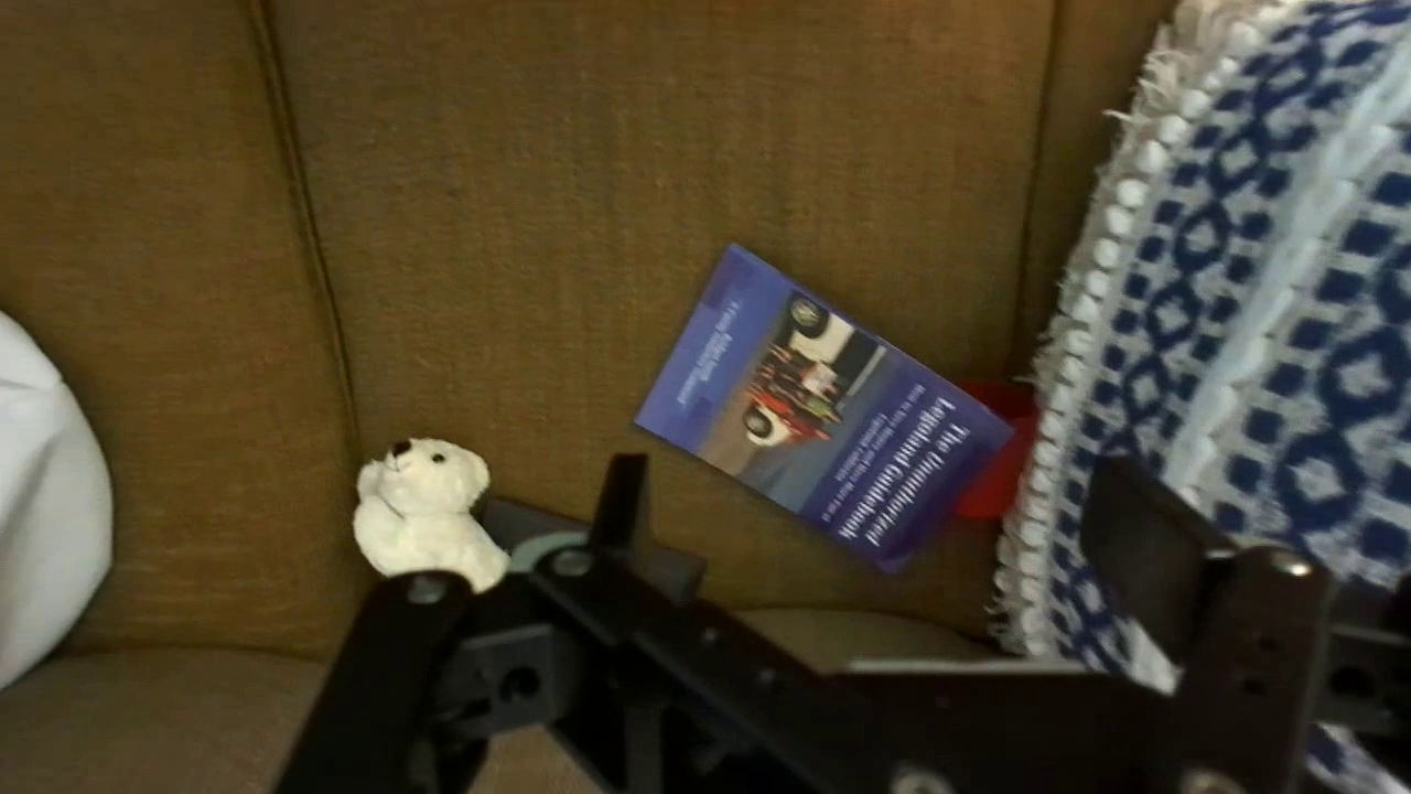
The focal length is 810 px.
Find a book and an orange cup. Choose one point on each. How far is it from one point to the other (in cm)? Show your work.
Book: pixel (821, 409), depth ≈ 58.3 cm
Orange cup: pixel (999, 468), depth ≈ 56.7 cm
Offset across the image ≈ 12.9 cm
Depth offset = 58.3 - 56.7 = 1.6 cm
Distance = sqrt(offset across the image^2 + depth offset^2) = sqrt(12.9^2 + 1.6^2) = 13.0 cm
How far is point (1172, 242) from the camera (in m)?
0.45
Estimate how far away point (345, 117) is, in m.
0.57
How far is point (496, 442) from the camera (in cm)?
63.3
